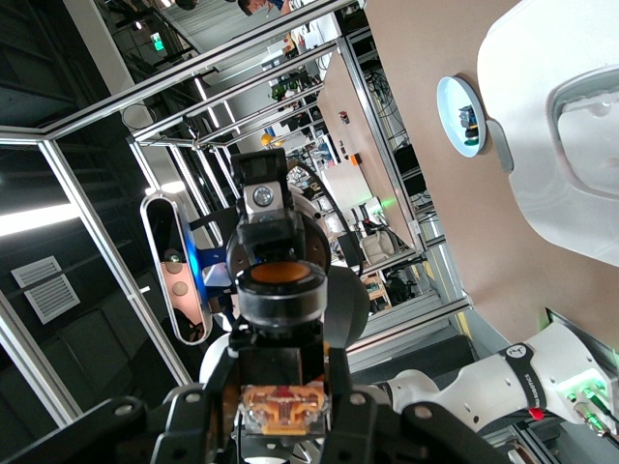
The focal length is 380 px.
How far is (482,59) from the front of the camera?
373mm

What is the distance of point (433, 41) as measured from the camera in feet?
2.697

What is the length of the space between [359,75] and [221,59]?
0.882m

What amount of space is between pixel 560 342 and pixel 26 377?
3.806ft

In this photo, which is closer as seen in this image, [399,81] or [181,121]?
[399,81]

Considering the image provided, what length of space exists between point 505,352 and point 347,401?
0.774m

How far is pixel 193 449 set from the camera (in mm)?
88

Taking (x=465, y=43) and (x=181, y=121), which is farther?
(x=181, y=121)

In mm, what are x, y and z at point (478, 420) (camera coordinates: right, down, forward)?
(316, 355, 705)

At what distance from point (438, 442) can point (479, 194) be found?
0.929 meters

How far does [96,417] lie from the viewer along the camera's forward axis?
0.106m

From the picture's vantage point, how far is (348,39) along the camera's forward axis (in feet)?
6.009

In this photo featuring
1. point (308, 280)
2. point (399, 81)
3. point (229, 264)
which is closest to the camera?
point (308, 280)

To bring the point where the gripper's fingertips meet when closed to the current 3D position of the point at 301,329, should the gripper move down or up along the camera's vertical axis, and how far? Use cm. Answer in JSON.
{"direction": "up", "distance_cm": 2.2}

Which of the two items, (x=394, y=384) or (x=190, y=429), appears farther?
(x=394, y=384)

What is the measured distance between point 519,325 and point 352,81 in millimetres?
1399

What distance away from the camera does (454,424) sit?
0.103 meters

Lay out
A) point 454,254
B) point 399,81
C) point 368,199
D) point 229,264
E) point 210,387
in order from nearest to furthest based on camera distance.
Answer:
point 210,387 < point 229,264 < point 399,81 < point 454,254 < point 368,199

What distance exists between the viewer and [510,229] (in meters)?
0.839

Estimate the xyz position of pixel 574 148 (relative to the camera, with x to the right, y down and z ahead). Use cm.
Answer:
(21.3, -6.9, 30.0)

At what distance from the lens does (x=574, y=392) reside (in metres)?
0.690

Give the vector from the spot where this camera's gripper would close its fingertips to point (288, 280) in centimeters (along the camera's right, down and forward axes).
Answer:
(0.2, -4.1, -1.8)

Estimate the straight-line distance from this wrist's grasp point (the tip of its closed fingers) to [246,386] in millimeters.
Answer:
22

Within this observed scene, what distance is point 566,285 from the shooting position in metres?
0.702

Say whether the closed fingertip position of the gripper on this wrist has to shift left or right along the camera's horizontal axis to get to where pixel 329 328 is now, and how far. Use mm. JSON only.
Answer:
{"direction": "right", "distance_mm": 27}

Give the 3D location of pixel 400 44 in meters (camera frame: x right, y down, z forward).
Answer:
(0.245, -0.520, 1.025)

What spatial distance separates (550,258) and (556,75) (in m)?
0.538
